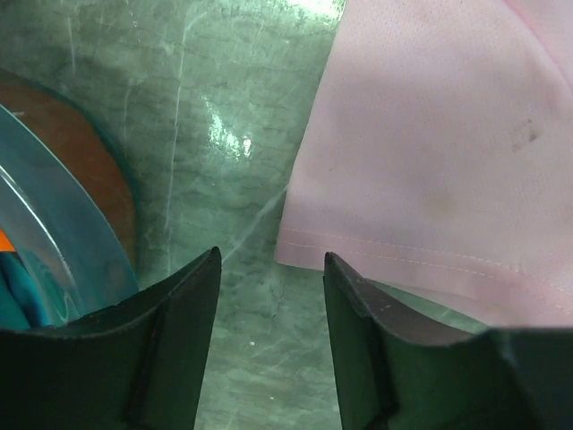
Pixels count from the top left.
Is the pink cloth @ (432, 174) on the gripper's right or left side?
right
If the end effector travels 2.7 in straight along where it's pointed, does it stop short of the pink cloth? (Y/N)
N
